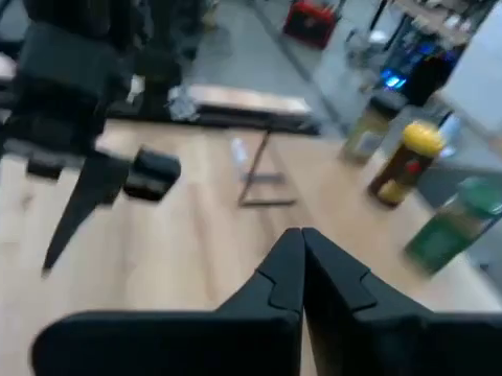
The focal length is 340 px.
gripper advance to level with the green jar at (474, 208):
8.0 in
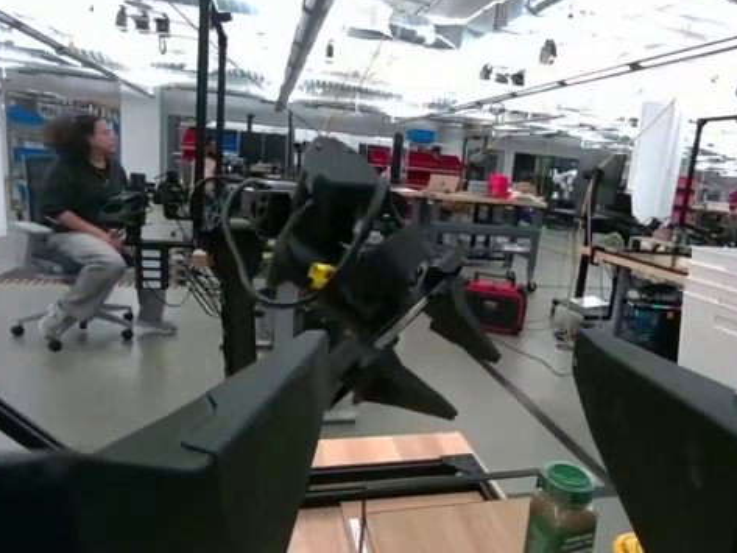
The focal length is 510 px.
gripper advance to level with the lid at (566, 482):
9.4 in
